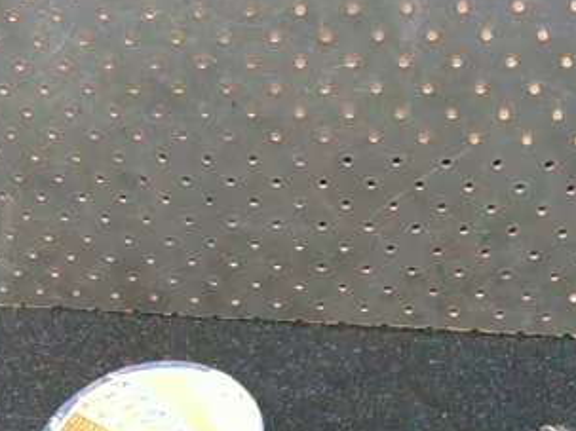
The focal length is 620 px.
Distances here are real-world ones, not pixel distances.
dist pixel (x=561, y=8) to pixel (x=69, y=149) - 27cm
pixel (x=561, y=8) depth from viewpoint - 30cm
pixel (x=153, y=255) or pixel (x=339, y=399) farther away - pixel (x=153, y=255)
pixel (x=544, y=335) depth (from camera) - 37cm
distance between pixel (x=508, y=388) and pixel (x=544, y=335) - 5cm
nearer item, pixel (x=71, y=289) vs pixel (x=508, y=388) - pixel (x=508, y=388)
